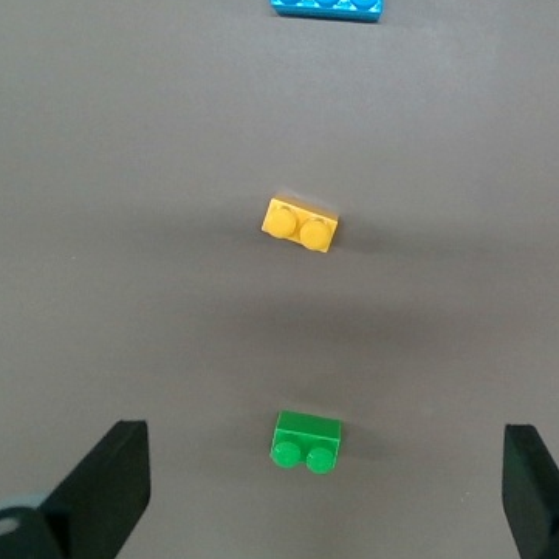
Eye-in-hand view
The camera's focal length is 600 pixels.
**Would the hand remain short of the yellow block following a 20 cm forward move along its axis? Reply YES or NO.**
YES

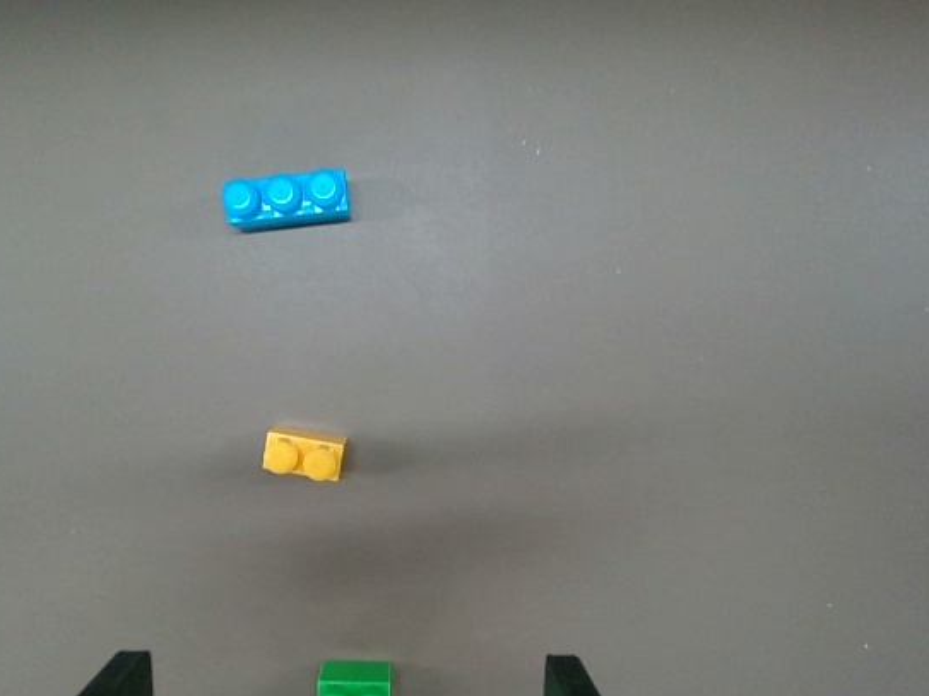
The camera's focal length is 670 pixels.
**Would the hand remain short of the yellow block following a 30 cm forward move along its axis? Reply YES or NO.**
YES

